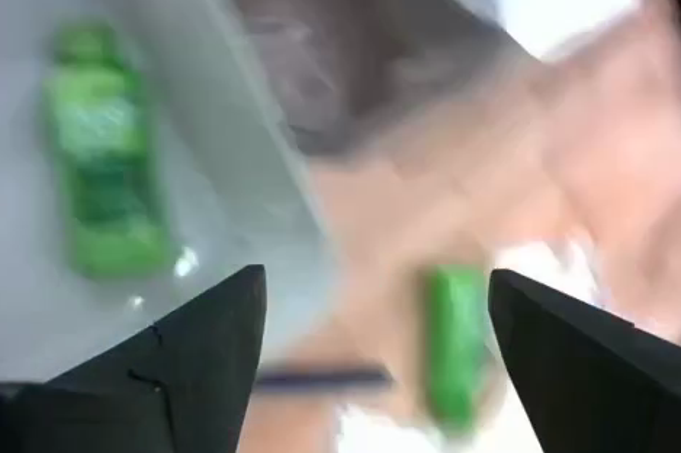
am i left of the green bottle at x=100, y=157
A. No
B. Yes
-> A
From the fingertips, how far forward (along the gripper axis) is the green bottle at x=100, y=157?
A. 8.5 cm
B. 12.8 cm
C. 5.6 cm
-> A
